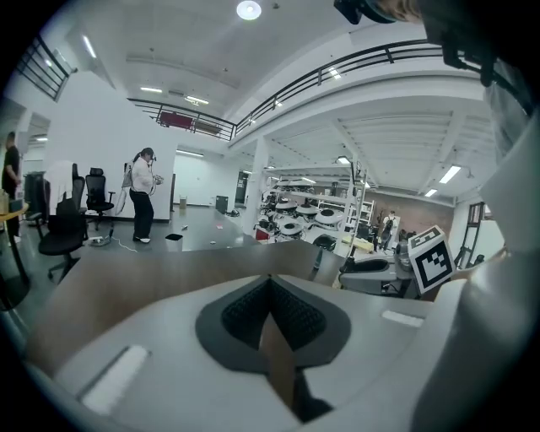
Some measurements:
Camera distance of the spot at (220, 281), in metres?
~0.352 m
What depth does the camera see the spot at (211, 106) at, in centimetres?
~562.1 cm
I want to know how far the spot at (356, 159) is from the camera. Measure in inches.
~48.0 in
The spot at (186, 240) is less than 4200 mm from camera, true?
yes
